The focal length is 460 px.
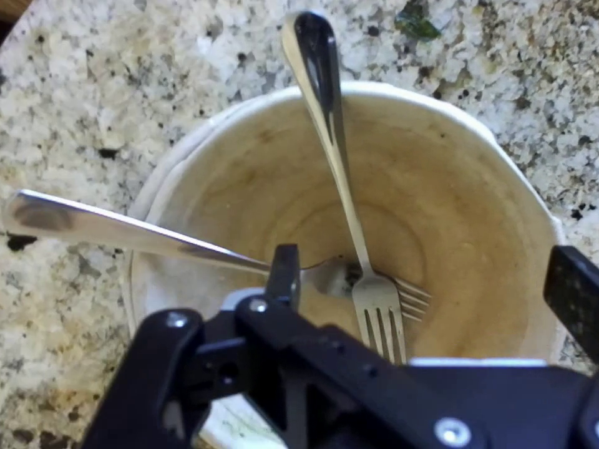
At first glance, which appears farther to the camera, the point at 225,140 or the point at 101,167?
the point at 101,167

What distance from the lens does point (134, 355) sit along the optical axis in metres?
0.10

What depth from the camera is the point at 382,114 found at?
0.20 m

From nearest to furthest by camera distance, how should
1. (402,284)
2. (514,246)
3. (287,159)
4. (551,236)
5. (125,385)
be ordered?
(125,385), (551,236), (514,246), (287,159), (402,284)

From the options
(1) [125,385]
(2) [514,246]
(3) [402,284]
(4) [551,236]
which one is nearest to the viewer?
(1) [125,385]

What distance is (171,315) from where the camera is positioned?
10.9 centimetres

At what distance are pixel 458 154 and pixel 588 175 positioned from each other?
12.7 centimetres

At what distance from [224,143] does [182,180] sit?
0.03 meters

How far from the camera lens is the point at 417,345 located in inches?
10.68

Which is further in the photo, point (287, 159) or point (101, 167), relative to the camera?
point (101, 167)

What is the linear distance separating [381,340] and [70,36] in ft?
0.81

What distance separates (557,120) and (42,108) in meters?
0.30

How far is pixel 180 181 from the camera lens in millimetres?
214

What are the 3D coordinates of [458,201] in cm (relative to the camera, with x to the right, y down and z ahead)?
(8.4, -1.2, 23.6)

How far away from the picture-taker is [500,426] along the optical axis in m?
0.08

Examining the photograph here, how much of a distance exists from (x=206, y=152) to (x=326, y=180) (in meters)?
0.08

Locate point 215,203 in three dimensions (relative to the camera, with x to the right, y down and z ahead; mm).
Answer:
(-42, -11, 238)

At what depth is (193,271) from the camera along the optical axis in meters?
0.25

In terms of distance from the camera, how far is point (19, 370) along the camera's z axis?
0.31m

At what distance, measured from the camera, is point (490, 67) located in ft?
0.85

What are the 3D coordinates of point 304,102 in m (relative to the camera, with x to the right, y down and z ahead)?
(0.003, -0.052, 0.196)

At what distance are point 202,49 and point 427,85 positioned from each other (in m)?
0.13

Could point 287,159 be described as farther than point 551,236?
Yes
